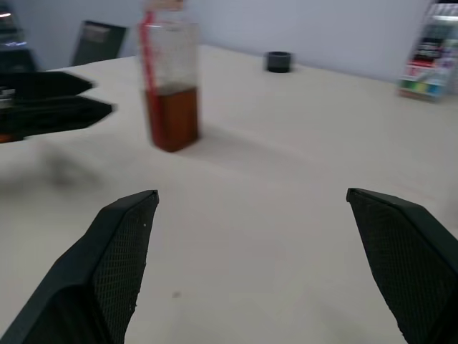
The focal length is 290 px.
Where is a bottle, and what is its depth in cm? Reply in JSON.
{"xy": [169, 42], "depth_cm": 27.3}
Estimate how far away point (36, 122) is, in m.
0.229
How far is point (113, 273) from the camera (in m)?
0.064
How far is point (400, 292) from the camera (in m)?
0.072
